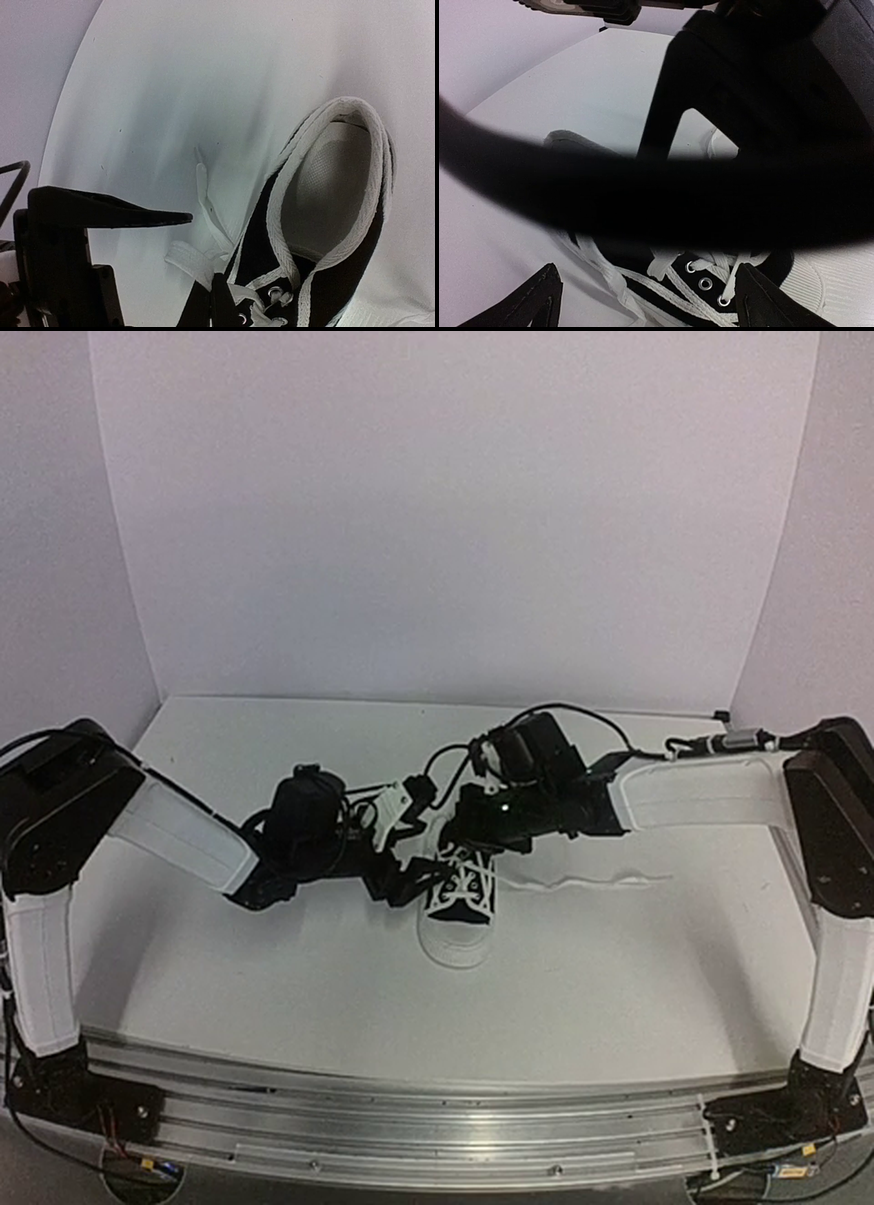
Prompt: How much extra depth does the spot at (100, 145) have over the spot at (42, 220) (metres)?
Response: 0.228 meters, approximately.

Prompt: What's the distance to the spot at (318, 205) from the camera position (metres)?
Response: 0.152 meters from the camera.

Prompt: camera to the spot at (260, 107) distance pls
Report lengths in metres.
Response: I'd estimate 0.194 meters.

Prompt: Tell me the distance from the viewpoint to the spot at (296, 305). Report lengths in metres.
Response: About 0.094 meters from the camera.

Prompt: What's the distance to the spot at (68, 276) from the camera position (metres)?
Response: The camera is 0.108 meters from the spot at (68, 276).

Prompt: Tell me the distance from the viewpoint to the spot at (55, 318). Report lengths in metres.
Response: 0.092 meters, roughly.

Prompt: Estimate how far the spot at (42, 220) lies from the spot at (296, 305) in the physical scene. Report lengths in metres.
Response: The distance is about 0.135 meters.

